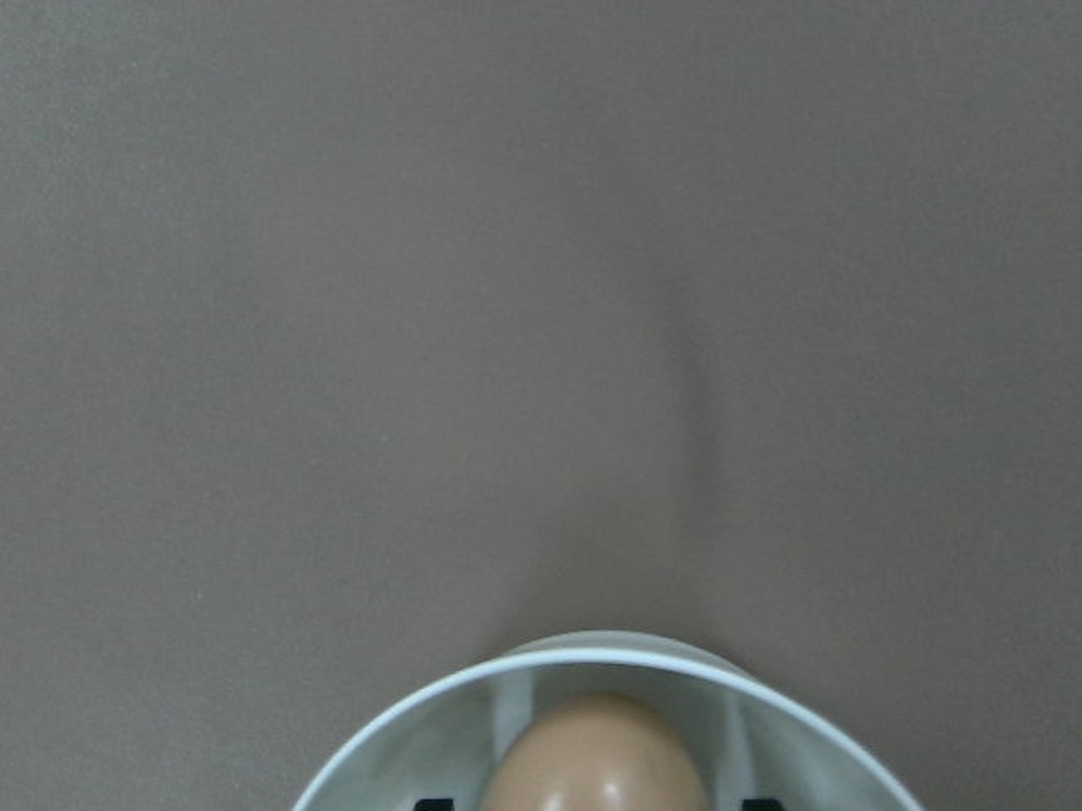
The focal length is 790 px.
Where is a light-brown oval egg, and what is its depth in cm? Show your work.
Position in the image: (601, 754)
Edge pixels: (508, 753), (687, 753)
Size in the image = 687 - 508 = 179 px
Actual size ≈ 3.3 cm
Depth = focal length · actual size / size in the image = 790 · 3.3 / 179 = 14.6 cm
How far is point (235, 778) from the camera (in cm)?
18.0
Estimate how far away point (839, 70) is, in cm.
15.7
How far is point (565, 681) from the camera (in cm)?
16.3
